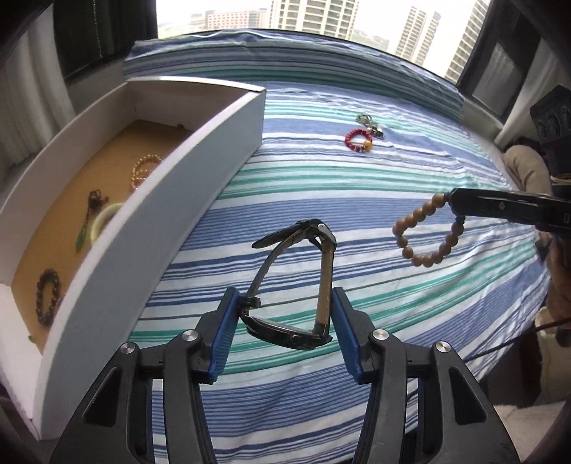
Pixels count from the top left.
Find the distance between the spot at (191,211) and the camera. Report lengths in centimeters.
about 22.7 cm
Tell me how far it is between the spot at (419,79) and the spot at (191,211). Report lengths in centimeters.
about 80.5 cm
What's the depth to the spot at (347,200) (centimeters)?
about 29.6 cm
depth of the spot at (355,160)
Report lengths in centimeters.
about 34.4 cm
